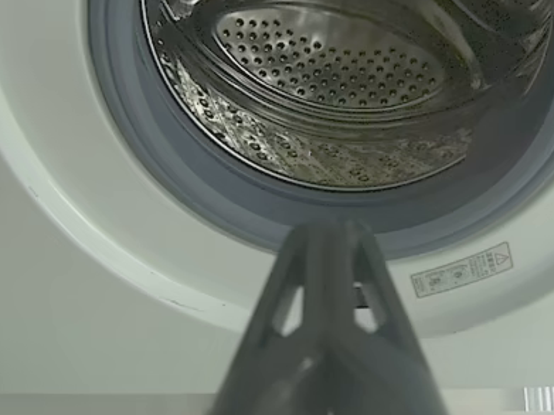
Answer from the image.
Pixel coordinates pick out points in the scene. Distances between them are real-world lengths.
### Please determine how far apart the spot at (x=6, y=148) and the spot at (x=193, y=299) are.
About 18.5 centimeters, straight-line.

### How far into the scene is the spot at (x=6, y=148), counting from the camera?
Maybe 51.5 centimeters.

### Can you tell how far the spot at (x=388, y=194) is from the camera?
Around 55.5 centimeters.

